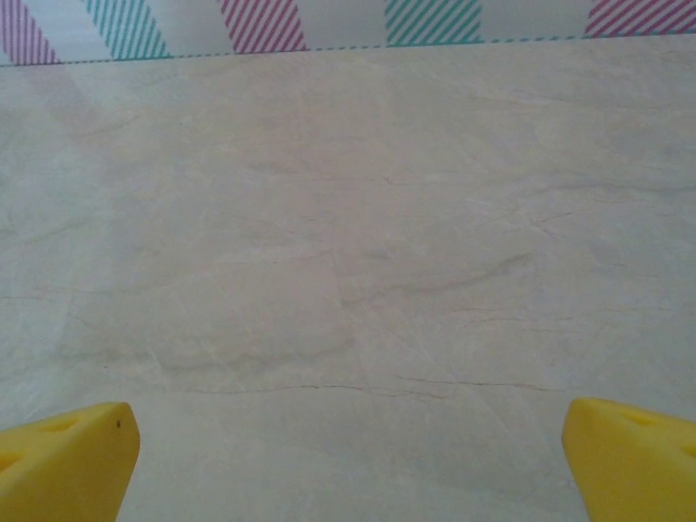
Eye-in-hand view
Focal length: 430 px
Which of the surface at (362, 276) and the surface at (98, 116) is at the greater distance from the camera?
=> Between the surface at (362, 276) and the surface at (98, 116), the greater distance from the camera belongs to the surface at (98, 116).
Say the depth of the surface at (606, 218). Report lengths in millimetres.
=> From the lens, the surface at (606, 218) is about 215 mm away.
How far off is the surface at (106, 169) from whoever took this picture? Report lengths in millimetres.
=> The camera is separated from the surface at (106, 169) by 332 mm.
please estimate depth for the surface at (299, 417)
Report lengths in millimetres.
=> From the viewpoint of this photo, the surface at (299, 417) is 173 mm away.
Distance of the surface at (606, 218) relative to the surface at (98, 116)? Report lengths in millimetres.
=> Between the surface at (98, 116) and the surface at (606, 218), the distance is 422 mm.
